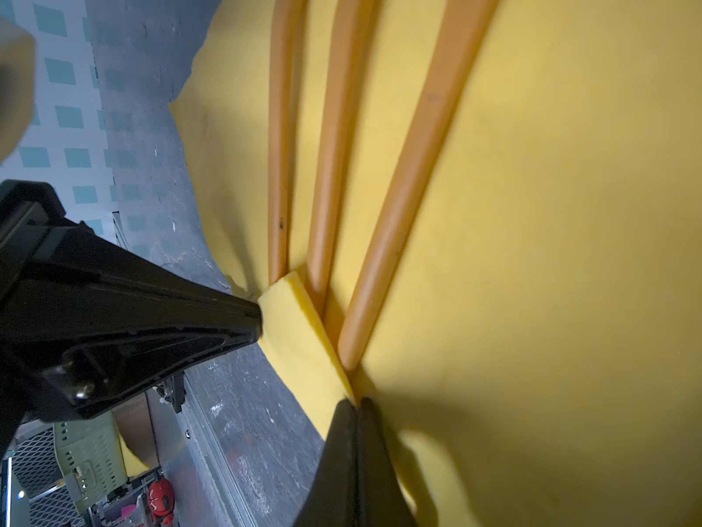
Estimate how far from the lens the spot at <664, 270> is. Use inches. Answer in JSON.
=> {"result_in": 1.6}
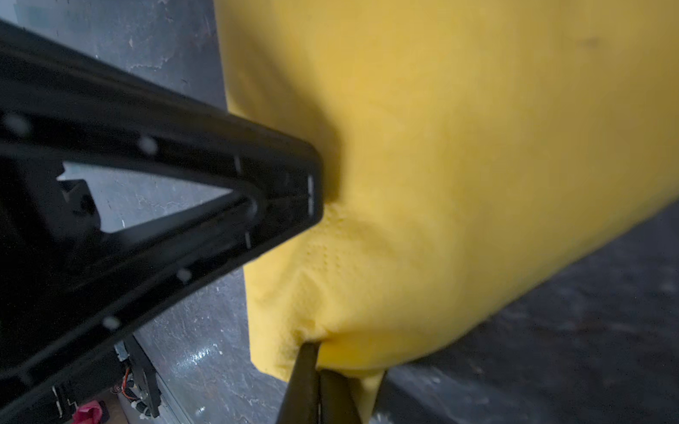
Estimate how far from the lens the spot at <203, 236> is. Use inches. Answer in JSON.
=> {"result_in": 2.3}
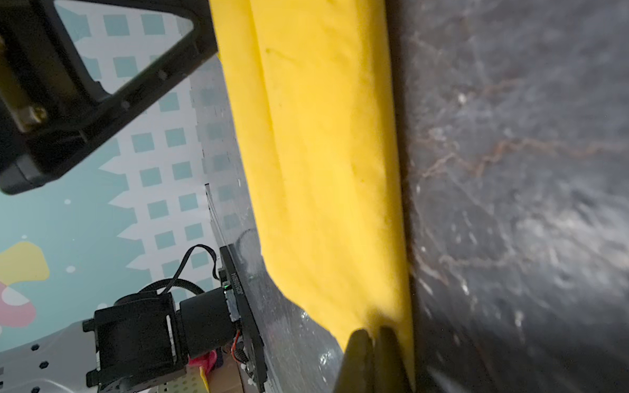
Estimate how far from the lens the spot at <130, 112> is. Use inches. Answer in JSON.
=> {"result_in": 5.2}
